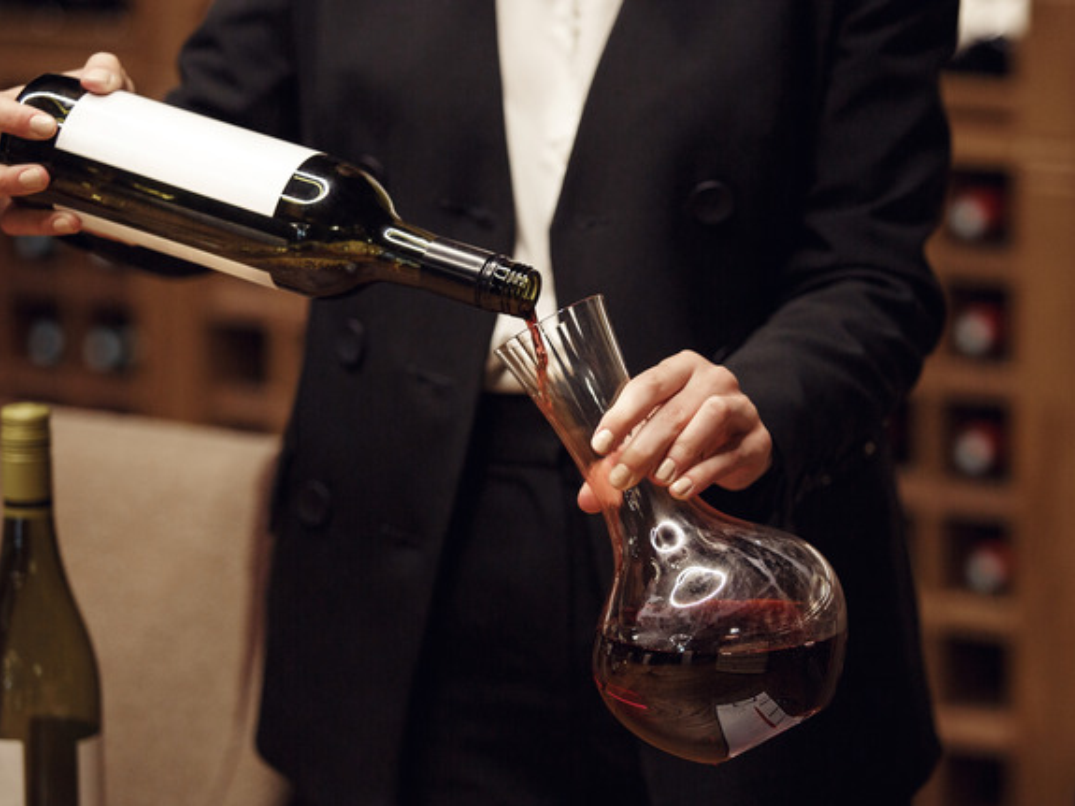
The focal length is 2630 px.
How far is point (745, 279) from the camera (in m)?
1.666
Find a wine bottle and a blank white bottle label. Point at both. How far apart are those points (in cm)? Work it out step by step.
Wine bottle: pixel (245, 202), depth ≈ 137.3 cm
Blank white bottle label: pixel (182, 150), depth ≈ 136.0 cm
Offset across the image ≈ 4.1 cm
Depth offset = 137.3 - 136.0 = 1.3 cm
Distance = √(offset across the image² + depth offset²) = √(4.1² + 1.3²) = 4.3 cm
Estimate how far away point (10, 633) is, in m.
1.564
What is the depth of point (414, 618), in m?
1.684
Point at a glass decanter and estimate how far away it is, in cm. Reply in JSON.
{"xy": [685, 576], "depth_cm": 129.6}
